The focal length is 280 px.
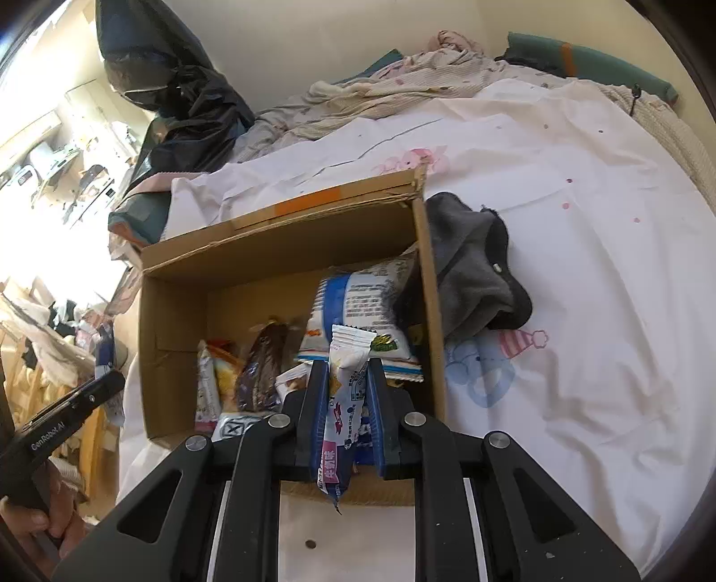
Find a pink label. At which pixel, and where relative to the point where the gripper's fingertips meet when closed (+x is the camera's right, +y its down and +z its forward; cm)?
(330, 460), offset (-0.9, 4.2, -1.2)

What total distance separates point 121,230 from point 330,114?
2.309ft

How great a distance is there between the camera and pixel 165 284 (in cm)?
26.6

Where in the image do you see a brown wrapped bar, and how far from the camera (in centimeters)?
[262, 366], 22.4 centimeters

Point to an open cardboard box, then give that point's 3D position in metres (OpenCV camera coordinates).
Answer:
(286, 241), at (-0.046, -0.043, 0.205)

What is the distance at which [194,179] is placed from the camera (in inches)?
20.64

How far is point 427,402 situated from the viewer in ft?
0.647

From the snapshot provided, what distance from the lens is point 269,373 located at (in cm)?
21.6

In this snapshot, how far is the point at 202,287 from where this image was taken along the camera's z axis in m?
0.306

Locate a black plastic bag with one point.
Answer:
(170, 75)

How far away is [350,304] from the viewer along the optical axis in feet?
0.610

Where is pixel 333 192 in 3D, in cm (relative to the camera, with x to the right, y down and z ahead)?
(-1.8, -13.7, 34.0)

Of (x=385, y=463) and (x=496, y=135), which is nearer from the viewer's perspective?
(x=385, y=463)

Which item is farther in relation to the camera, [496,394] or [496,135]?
[496,135]

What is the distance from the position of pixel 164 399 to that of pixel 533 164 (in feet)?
1.952

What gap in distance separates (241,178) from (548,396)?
0.706 metres

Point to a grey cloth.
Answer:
[474,268]

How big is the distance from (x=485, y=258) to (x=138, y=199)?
652 millimetres

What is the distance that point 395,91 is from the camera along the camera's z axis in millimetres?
618

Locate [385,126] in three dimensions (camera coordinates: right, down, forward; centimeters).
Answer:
(9.9, -43.3, 59.8)

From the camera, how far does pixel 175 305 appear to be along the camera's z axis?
0.278 meters

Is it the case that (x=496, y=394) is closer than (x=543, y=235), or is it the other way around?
(x=496, y=394)
